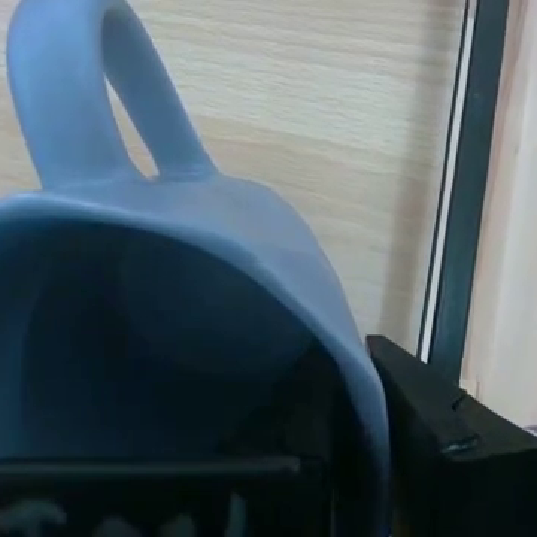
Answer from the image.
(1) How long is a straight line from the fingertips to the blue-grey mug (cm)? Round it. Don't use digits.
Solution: seven centimetres
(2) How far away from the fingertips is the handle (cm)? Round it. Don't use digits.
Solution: eight centimetres
